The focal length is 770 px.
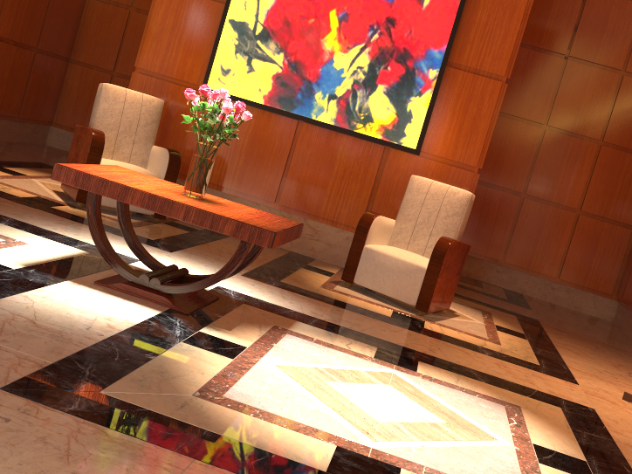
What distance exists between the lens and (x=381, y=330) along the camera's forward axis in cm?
480

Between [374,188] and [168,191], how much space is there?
9.63ft

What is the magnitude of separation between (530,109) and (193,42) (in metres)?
3.87

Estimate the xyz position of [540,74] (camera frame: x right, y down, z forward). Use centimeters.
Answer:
(250, -180, 844)

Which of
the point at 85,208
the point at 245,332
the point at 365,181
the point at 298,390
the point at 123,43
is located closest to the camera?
the point at 298,390

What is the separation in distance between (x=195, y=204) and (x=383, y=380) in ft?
4.11

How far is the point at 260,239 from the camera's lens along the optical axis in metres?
3.70

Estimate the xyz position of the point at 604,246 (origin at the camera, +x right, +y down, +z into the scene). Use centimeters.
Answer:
(320, 11, 847)

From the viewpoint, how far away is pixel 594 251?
334 inches

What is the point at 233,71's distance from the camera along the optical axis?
6.73 metres

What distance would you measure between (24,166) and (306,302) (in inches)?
143

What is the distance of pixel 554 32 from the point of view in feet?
27.5

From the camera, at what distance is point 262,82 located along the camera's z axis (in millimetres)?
6698

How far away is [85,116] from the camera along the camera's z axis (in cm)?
938

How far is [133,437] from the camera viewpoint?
93.8 inches

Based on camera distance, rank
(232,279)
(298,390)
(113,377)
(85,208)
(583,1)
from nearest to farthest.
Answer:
(113,377) < (298,390) < (232,279) < (85,208) < (583,1)

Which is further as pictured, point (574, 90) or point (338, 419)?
point (574, 90)

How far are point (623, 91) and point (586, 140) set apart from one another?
2.17 feet

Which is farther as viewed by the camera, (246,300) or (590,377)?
(590,377)

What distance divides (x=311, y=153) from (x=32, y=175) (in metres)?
2.45

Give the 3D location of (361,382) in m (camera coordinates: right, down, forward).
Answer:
(0.21, 0.67, 3.60)

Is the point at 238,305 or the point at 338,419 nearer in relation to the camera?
the point at 338,419

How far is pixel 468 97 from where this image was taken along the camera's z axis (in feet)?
21.2
